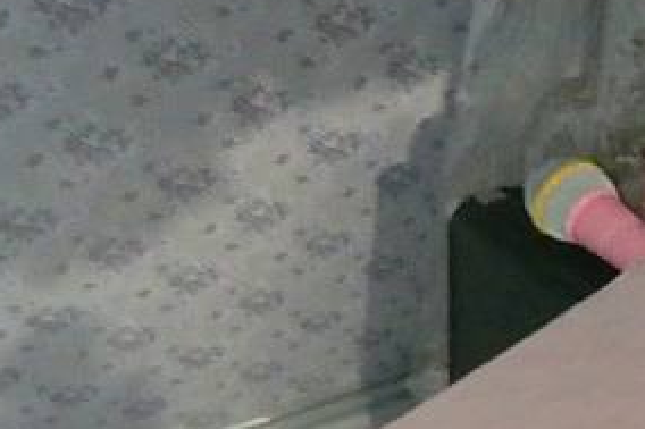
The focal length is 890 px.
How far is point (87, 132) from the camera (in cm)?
64.6
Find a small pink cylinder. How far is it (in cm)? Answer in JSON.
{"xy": [605, 225], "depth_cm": 52.5}
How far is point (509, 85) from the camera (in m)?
0.646
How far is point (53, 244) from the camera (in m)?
0.714
